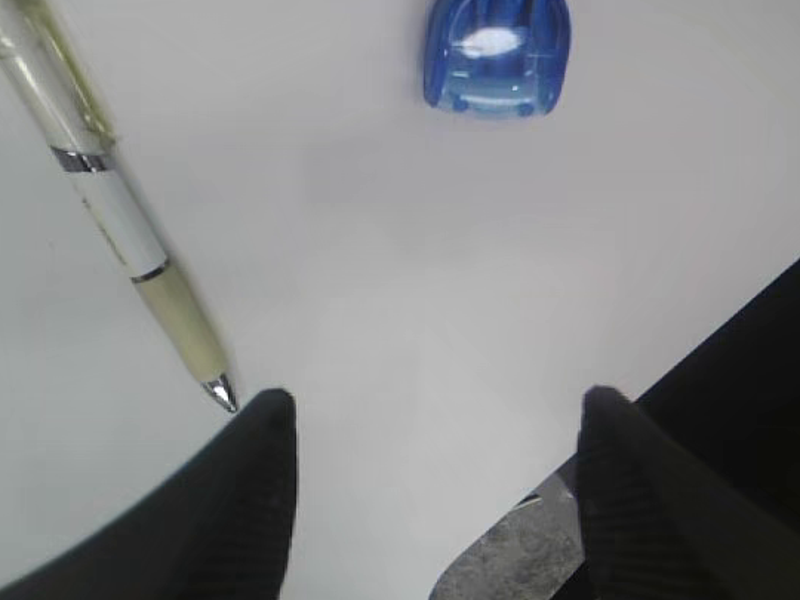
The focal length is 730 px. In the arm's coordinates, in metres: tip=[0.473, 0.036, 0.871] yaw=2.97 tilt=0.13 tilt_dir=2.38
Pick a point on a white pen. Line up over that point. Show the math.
White pen: pixel (8, 11)
Spot straight below the gripper: (395, 204)
Gap right in the picture ≈ -0.092 m
Gap up in the picture ≈ 0.056 m
Picture right, in the arm's axes = (cos(yaw), sin(yaw)) = (cos(2.97), sin(2.97)) = (-0.985, 0.171)
Picture up, in the arm's axes = (-sin(yaw), cos(yaw)) = (-0.171, -0.985)
Move = gap right · picture right + gap up · picture up = -0.092 · (-0.985, 0.171) + 0.056 · (-0.171, -0.985) = (0.081, -0.071) m
Goal = tip + move = (0.473, 0.036) + (0.081, -0.071) = (0.554, -0.035) m
Distance to move = √(0.081² + (-0.071)²) = 0.108 m
Lined up before the move (within 0.02 m)? 0.108 ≥ 0.02, so no
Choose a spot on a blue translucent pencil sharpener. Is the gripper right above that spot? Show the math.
Blue translucent pencil sharpener: pixel (500, 25)
Spot straight below the gripper: (395, 204)
Gap right in the picture ≈ 0.026 m
Gap up in the picture ≈ 0.052 m
Picture right, in the arm's axes = (cos(yaw), sin(yaw)) = (cos(2.97), sin(2.97)) = (-0.985, 0.171)
Picture up, in the arm's axes = (-sin(yaw), cos(yaw)) = (-0.171, -0.985)
Move = gap right · picture right + gap up · picture up = 0.026 · (-0.985, 0.171) + 0.052 · (-0.171, -0.985) = (-0.035, -0.047) m
Goal = tip + move = (0.473, 0.036) + (-0.035, -0.047) = (0.438, -0.011) m
Distance to move = √((-0.035)² + (-0.047)²) = 0.059 m
Lined up (within 0.02 m)? 0.059 ≥ 0.02, so no
